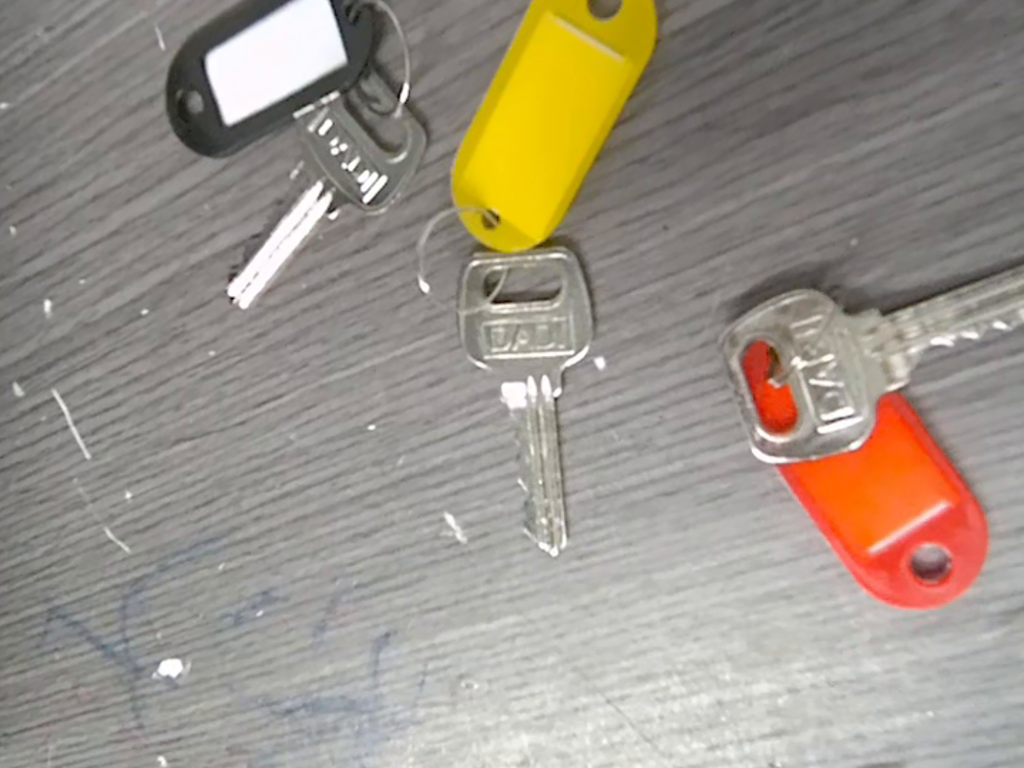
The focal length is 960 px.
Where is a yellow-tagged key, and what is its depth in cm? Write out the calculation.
Pixel: (581, 46)
Edges: (496, 74), (609, 131)
Size in the image = sqrt((609 - 496)**2 + (131 - 74)**2) = 127 px
True size ~ 2.2 cm
Distance = focal length * true size / size in the image = 960 * 2.2 / 127 = 16.6 cm
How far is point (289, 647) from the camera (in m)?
0.209
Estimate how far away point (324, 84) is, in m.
0.177
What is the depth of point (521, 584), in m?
0.185
